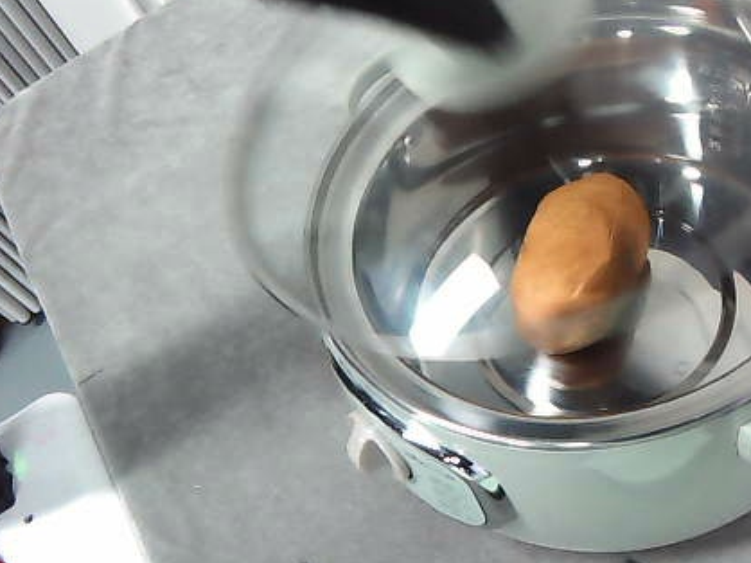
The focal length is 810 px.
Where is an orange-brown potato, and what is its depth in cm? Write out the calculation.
Pixel: (579, 270)
Edge pixels: (551, 353), (610, 175)
Apparent size = √((610 - 551)² + (353 - 175)²) = 188 px
True size ≈ 8.7 cm
Distance = focal length · true size / apparent size = 810 · 8.7 / 188 = 37.5 cm
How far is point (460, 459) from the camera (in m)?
0.318
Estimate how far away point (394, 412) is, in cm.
32.5
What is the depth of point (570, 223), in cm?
36.7
